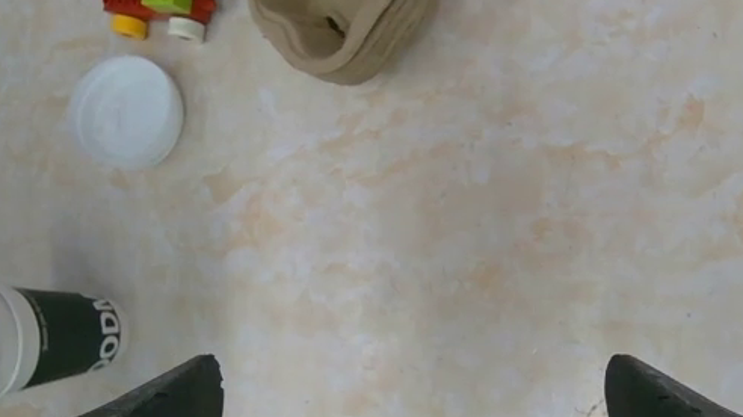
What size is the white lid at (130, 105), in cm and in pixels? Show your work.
Actual size ≈ 9.0 cm
Opposite edges: (102, 161), (152, 62)
Apparent size = sqrt((152 - 102)^2 + (161 - 62)^2) = 111 px
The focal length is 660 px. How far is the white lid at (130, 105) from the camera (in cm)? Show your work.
Distance from the camera = focal length * actual size / apparent size = 660 * 9.0 / 111 = 53.5 cm
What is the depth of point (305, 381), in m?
0.493
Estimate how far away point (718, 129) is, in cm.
38.3
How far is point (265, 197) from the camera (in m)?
0.508
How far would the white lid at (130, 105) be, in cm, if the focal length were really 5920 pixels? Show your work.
Distance from the camera = focal length * actual size / apparent size = 5920 * 9.0 / 111 = 480.0 cm
